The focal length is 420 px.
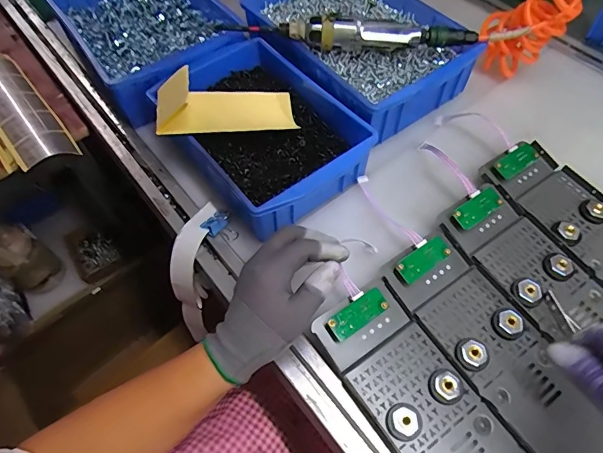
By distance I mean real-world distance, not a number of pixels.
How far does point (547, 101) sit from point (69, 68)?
718 mm

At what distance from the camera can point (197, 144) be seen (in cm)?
47.1

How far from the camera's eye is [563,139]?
1.858 feet

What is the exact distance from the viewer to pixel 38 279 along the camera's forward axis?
95.3 centimetres

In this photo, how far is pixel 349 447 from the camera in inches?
14.89

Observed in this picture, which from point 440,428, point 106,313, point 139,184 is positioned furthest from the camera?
point 106,313

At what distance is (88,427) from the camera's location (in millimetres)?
364

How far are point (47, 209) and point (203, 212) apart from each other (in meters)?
0.742

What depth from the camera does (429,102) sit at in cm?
56.4

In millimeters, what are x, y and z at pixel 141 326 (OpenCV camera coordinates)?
(-419, 261, 1100)

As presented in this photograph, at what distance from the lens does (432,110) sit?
589 mm

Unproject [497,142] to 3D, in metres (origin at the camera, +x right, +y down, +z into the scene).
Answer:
(0.256, -0.110, 0.549)

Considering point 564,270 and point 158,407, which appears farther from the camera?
point 564,270

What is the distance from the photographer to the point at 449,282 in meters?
0.447

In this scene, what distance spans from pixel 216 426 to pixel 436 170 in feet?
1.400

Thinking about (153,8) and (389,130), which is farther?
(153,8)

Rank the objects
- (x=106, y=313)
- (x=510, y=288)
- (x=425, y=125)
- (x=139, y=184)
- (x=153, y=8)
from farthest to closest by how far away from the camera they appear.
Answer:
(x=106, y=313) → (x=153, y=8) → (x=425, y=125) → (x=139, y=184) → (x=510, y=288)

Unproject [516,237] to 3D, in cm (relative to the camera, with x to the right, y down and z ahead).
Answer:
(23.8, 1.2, 46.4)

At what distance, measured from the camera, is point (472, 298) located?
430 millimetres

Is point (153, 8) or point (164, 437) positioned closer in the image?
point (164, 437)

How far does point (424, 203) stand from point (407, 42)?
19.7cm

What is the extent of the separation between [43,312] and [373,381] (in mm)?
874

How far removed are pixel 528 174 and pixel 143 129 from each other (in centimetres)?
50.6
